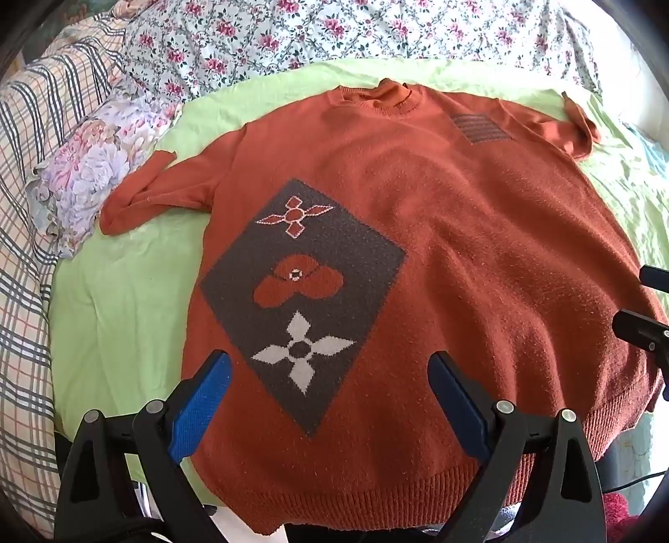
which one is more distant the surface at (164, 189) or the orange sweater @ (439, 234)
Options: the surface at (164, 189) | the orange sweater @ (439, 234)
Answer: the surface at (164, 189)
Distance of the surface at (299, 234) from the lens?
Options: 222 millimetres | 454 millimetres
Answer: 222 millimetres
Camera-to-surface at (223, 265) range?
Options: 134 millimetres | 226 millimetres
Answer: 226 millimetres
